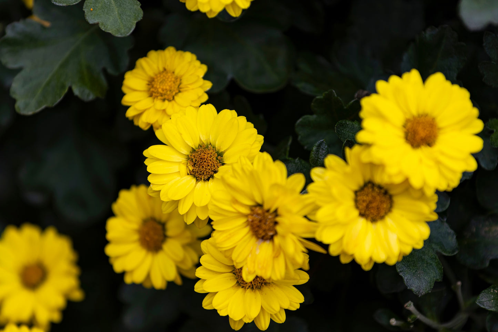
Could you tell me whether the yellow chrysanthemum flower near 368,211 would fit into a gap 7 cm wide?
yep
